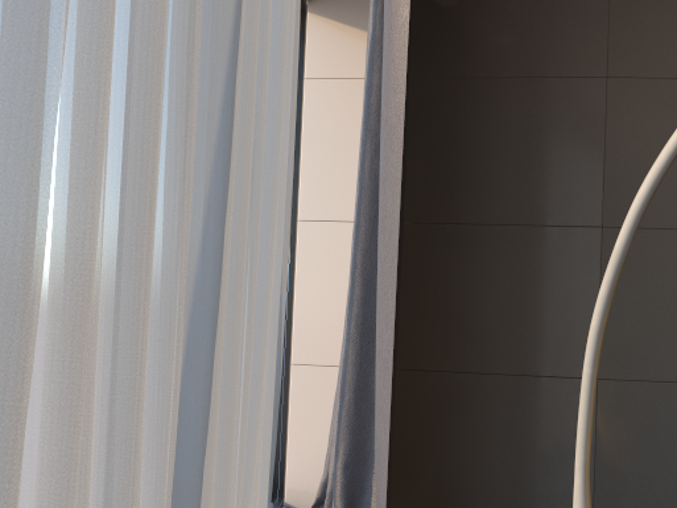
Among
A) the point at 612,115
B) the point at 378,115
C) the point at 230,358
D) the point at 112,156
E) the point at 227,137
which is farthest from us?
the point at 612,115

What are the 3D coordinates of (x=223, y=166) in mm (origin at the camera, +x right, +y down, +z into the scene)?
(-192, -146, 1974)

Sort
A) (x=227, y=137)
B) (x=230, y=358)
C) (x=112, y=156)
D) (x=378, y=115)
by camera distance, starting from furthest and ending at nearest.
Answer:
(x=378, y=115) → (x=230, y=358) → (x=227, y=137) → (x=112, y=156)

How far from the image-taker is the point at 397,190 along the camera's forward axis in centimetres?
350

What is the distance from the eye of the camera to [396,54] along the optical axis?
11.7 feet

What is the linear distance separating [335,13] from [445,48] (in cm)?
58

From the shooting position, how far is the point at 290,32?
11.8 ft

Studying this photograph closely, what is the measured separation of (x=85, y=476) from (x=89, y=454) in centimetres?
2

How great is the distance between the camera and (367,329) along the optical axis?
3.85 metres

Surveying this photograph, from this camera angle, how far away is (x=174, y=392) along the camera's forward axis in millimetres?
1608

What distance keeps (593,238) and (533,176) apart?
40 cm

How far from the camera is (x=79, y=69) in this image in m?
1.10

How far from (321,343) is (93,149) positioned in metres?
4.52

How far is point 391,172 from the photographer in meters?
3.54

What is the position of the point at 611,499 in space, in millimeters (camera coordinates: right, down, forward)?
(1234, 1110, 5166)

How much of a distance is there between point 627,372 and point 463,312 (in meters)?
0.80

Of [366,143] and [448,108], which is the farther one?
[448,108]

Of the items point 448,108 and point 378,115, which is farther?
point 448,108

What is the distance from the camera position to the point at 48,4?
88cm

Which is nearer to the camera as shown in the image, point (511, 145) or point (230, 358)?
point (230, 358)

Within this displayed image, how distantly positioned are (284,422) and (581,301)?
61.9 inches

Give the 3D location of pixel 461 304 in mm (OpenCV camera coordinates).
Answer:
(576, 235, 5413)

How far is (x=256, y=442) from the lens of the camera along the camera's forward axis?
9.86 ft
